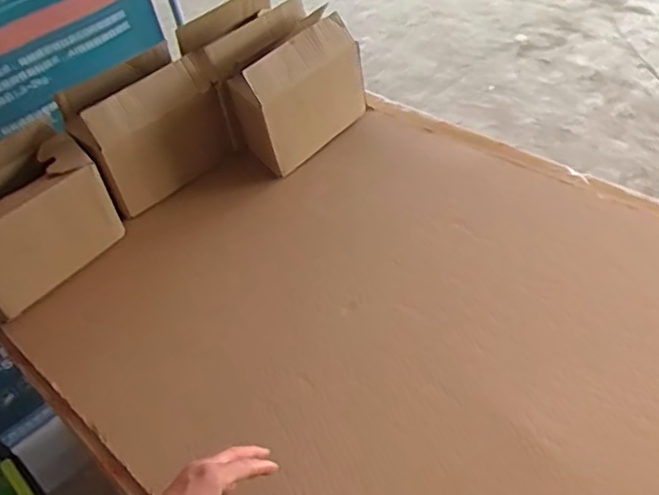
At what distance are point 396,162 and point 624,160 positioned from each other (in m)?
1.388

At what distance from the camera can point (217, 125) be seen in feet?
3.152

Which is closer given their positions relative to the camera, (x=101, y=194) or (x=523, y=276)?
(x=523, y=276)

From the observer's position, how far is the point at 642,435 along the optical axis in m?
0.607

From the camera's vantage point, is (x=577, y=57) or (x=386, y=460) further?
(x=577, y=57)

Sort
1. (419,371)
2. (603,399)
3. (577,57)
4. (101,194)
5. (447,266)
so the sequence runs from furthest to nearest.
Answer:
(577,57), (101,194), (447,266), (419,371), (603,399)

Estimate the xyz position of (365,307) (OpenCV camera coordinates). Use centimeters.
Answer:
(4.4, 7.3, 76.3)

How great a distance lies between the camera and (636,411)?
621 millimetres

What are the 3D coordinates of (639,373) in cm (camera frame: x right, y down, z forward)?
(32.2, 13.1, 64.7)

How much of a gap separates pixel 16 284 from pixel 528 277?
65.2cm

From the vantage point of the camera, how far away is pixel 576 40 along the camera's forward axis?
2.447m

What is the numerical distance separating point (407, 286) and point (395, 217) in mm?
133

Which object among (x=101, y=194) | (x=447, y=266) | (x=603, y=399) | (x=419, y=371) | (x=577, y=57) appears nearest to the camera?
(x=603, y=399)

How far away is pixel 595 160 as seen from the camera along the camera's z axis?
81.01 inches

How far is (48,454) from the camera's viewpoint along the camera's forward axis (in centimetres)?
163.8

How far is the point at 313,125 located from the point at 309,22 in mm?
156

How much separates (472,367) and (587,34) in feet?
7.266

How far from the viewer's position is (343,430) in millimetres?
668

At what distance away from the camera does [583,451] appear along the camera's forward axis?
1.988 feet

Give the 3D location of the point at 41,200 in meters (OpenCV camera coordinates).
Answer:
(-0.372, -0.061, 0.804)

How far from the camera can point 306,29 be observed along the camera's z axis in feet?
3.058

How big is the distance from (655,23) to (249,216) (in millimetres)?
2279

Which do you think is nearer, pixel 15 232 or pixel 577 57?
pixel 15 232
